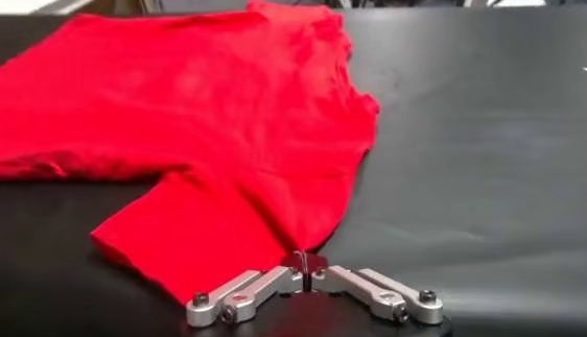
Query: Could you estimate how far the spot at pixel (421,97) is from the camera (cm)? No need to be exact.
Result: 41 cm
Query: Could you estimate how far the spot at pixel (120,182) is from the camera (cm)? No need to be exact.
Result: 33 cm
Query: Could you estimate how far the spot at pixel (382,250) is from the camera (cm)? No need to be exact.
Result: 25 cm
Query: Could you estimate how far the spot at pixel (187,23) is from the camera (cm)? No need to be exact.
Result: 60 cm
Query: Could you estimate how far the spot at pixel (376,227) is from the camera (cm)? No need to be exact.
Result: 27 cm
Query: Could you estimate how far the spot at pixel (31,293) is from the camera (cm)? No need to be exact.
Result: 24 cm
